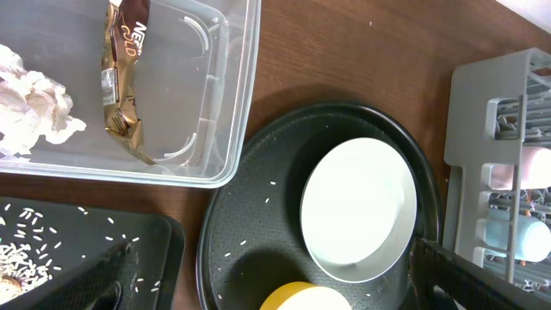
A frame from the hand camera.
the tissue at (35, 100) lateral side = left
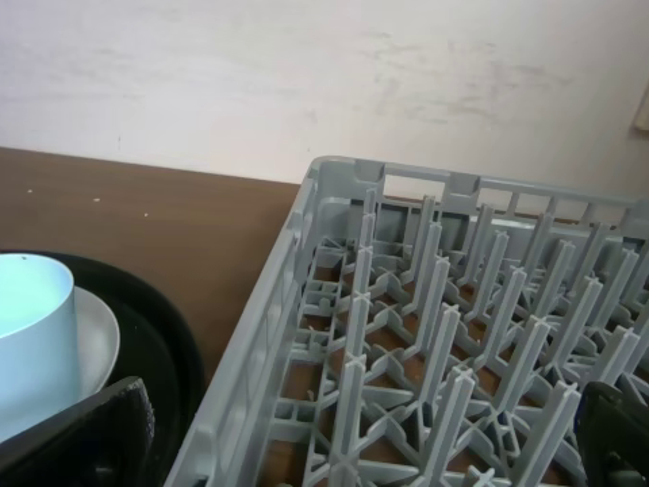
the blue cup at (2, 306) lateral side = left
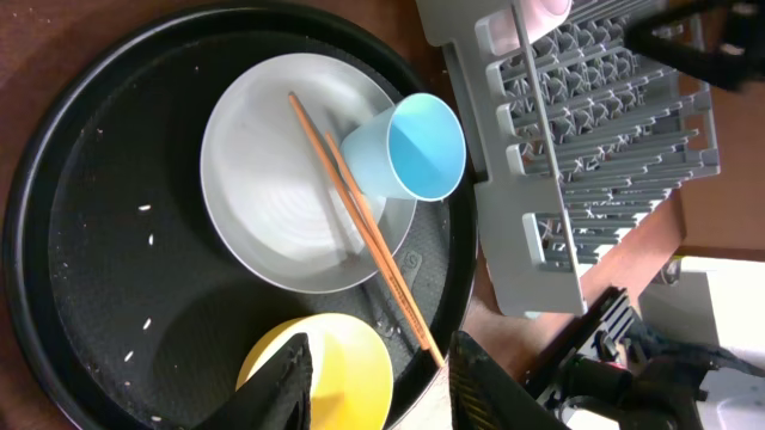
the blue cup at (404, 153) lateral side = right
